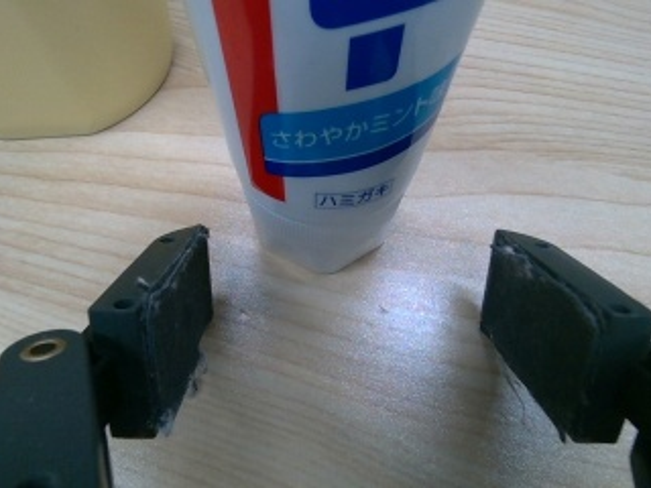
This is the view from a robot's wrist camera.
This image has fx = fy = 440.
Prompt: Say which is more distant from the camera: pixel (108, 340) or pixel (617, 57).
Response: pixel (617, 57)

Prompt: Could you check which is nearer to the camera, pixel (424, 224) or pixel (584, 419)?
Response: pixel (584, 419)

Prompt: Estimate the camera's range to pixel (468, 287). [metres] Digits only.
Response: 0.111

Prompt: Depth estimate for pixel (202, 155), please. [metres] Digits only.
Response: 0.127

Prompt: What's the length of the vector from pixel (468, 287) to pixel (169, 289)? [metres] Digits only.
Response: 0.073

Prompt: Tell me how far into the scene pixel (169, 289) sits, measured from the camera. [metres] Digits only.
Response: 0.070

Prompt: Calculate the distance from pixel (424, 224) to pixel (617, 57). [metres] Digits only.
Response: 0.101

